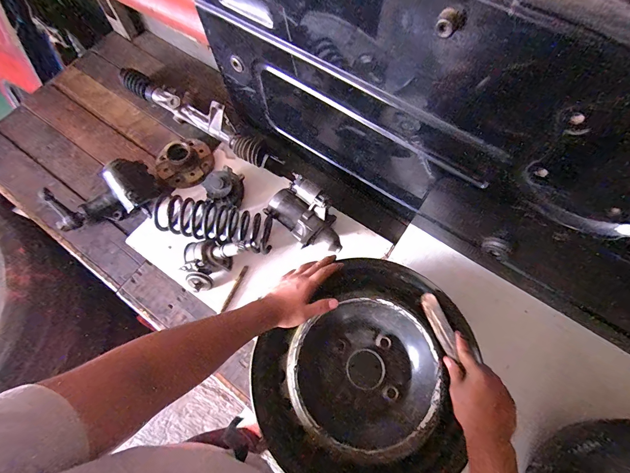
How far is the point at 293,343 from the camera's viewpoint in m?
0.56

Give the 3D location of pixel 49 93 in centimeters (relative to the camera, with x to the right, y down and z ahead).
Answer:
(-75.4, -40.4, 93.4)

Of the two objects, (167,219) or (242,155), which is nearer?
(167,219)

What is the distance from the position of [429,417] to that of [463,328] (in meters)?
0.15

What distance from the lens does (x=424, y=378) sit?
1.797 ft

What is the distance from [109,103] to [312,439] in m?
1.06

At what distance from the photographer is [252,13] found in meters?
0.58

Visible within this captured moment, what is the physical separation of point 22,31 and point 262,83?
3.217 ft

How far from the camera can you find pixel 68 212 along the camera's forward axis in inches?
30.05

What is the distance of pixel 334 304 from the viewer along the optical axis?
52.9 cm

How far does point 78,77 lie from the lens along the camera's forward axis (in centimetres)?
95.6

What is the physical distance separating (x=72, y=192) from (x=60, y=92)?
31.5 cm

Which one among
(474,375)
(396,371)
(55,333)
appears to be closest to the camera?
(474,375)

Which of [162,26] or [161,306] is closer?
[161,306]

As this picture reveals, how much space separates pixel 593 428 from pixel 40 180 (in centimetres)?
132.5

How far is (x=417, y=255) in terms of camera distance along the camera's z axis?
779 millimetres

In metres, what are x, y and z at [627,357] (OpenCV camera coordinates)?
(0.646, 0.250, 0.681)

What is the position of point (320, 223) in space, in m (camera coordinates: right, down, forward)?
(0.012, -0.029, 0.735)

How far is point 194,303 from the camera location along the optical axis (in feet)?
2.44

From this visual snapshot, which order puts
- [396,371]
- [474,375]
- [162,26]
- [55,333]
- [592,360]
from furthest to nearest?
[162,26] → [55,333] → [592,360] → [396,371] → [474,375]

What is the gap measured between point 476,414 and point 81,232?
885 millimetres

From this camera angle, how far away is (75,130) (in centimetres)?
92.4
